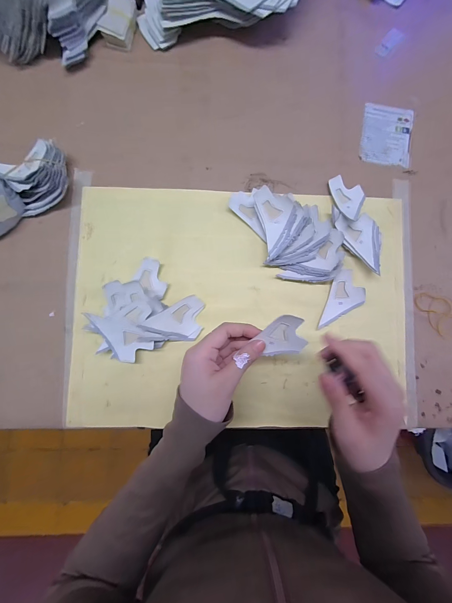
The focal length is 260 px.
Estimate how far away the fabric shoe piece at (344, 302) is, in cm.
35.5
